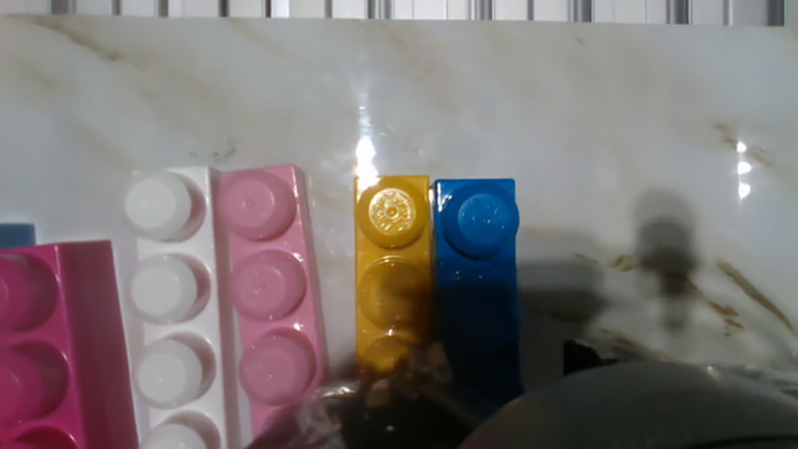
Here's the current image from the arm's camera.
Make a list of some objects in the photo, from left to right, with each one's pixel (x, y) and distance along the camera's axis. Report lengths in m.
1. blue toy brick: [11, 235]; 0.228 m
2. magenta toy brick: [65, 384]; 0.205 m
3. white toy brick: [183, 377]; 0.210 m
4. magenta toy brick: [264, 212]; 0.211 m
5. yellow toy brick: [393, 230]; 0.214 m
6. blue toy brick: [476, 221]; 0.202 m

